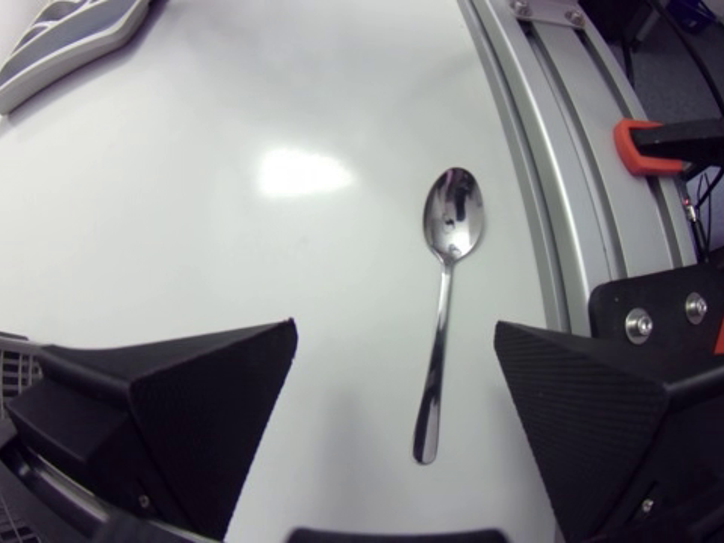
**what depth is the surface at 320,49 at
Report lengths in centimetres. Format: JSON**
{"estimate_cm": 19.4}

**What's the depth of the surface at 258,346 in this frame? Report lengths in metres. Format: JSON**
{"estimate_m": 0.093}

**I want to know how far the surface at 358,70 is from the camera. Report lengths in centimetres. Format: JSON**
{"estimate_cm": 18.7}

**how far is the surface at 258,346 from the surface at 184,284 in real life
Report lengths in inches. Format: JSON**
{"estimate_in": 3.9}

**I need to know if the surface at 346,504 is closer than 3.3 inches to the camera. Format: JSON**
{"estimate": false}

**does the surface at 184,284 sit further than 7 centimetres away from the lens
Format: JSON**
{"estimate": true}

